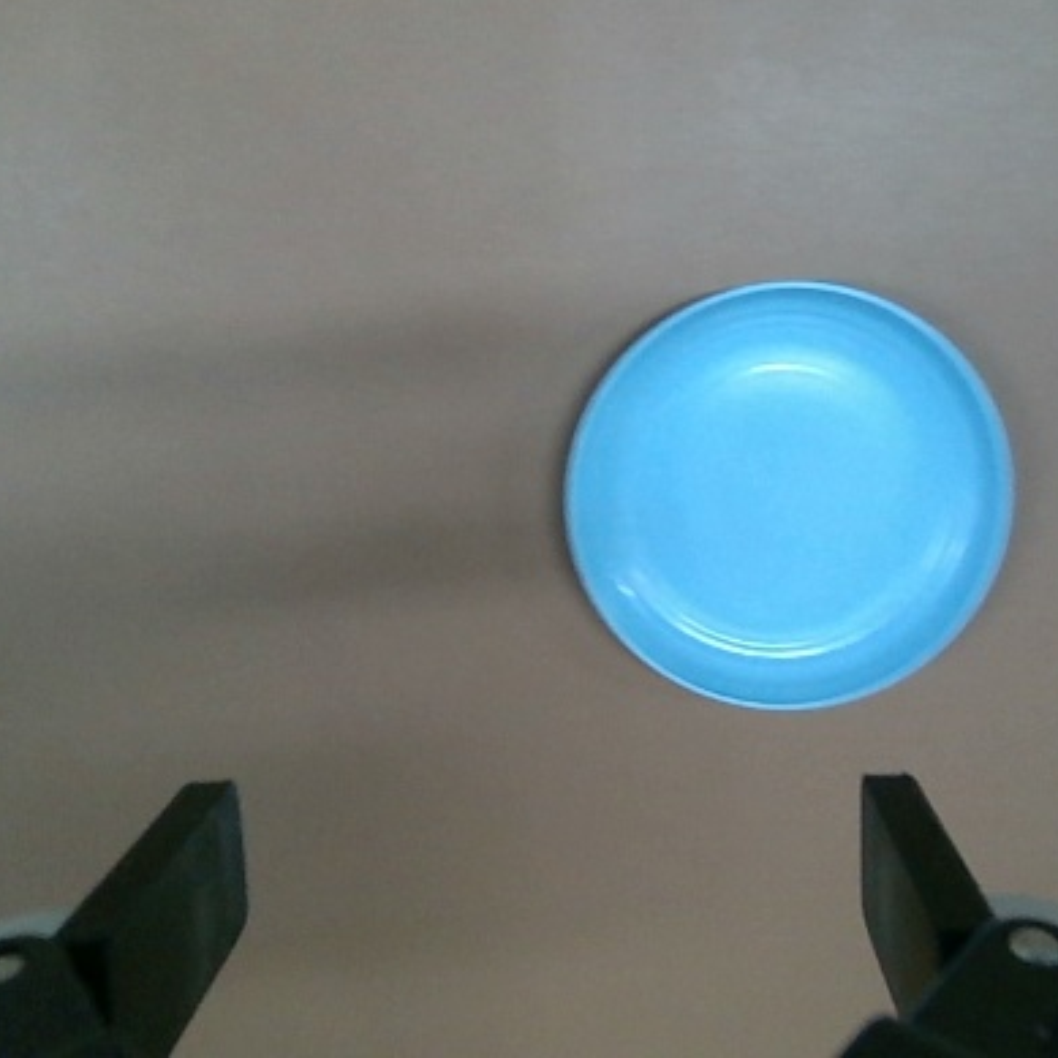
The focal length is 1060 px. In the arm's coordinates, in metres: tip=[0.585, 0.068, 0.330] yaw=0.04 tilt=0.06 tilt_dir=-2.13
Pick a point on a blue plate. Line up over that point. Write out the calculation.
Blue plate: at (790, 485)
Spot straight below the gripper: (615, 427)
Gap right in the picture ≈ 0.080 m
Gap up in the picture ≈ -0.029 m
Picture right, in the arm's axes = (cos(yaw), sin(yaw)) = (cos(0.04), sin(0.04)) = (0.999, 0.040)
Picture up, in the arm's axes = (-sin(yaw), cos(yaw)) = (-0.040, 0.999)
Move = gap right × picture right + gap up × picture up = 0.080 × (0.999, 0.040) + (-0.029) × (-0.040, 0.999) = (0.081, -0.026) m
Goal = tip + move = (0.585, 0.068) + (0.081, -0.026) = (0.666, 0.042) m
Distance to move = √(0.081² + (-0.026)²) = 0.085 m
Lined up already (within 0.02 m)? 0.085 ≥ 0.02, so no
